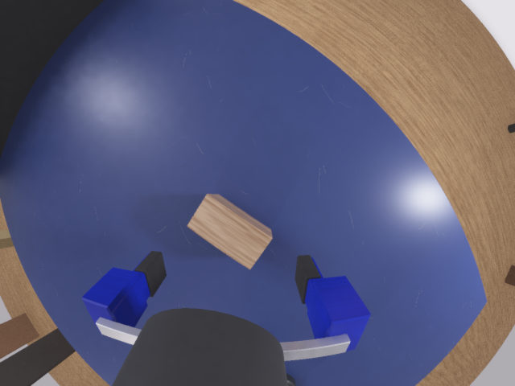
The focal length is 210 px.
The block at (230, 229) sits 2.4 inches from the gripper's fingertips.
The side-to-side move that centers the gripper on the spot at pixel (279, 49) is 2.3 inches to the right.
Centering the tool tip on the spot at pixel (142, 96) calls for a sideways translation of 6.4 inches to the left.
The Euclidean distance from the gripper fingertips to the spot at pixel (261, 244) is 2.5 inches.
